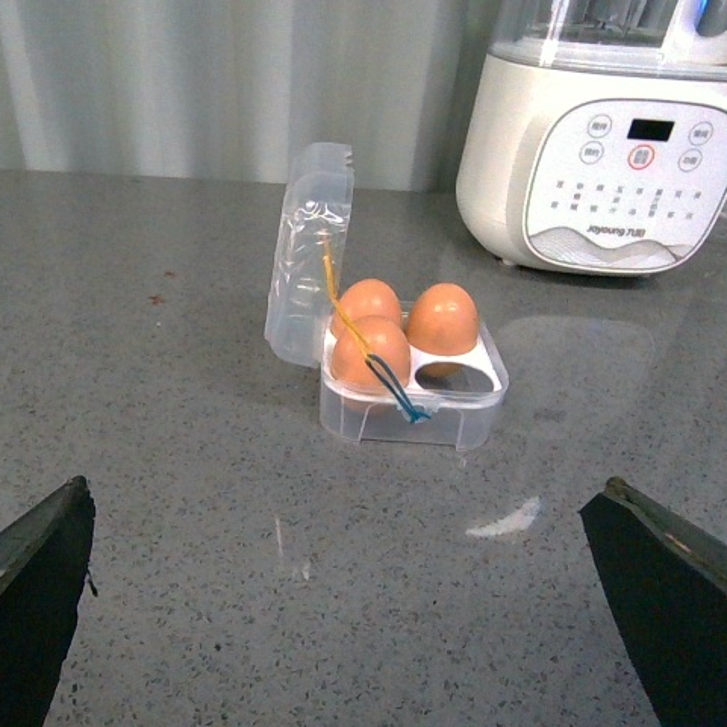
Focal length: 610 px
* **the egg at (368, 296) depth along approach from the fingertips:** 24.6 cm
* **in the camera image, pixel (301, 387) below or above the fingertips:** Above
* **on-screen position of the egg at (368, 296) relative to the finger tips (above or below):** Above
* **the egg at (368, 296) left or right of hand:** Right
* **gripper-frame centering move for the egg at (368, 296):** Right 4.0 cm, down 6.6 cm
